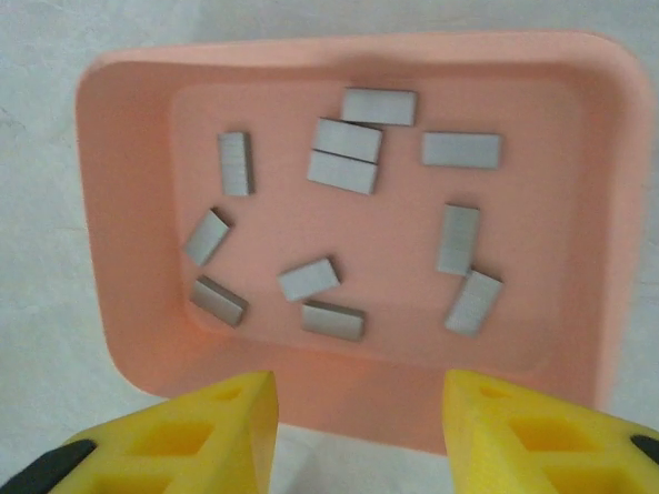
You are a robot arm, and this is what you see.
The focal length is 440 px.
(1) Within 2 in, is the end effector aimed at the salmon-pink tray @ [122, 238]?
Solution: No.
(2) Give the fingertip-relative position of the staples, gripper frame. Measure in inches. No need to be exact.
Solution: Left by 0 in; up by 1 in; forward by 4 in.
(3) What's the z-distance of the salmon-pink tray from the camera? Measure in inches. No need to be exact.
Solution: 7 in.
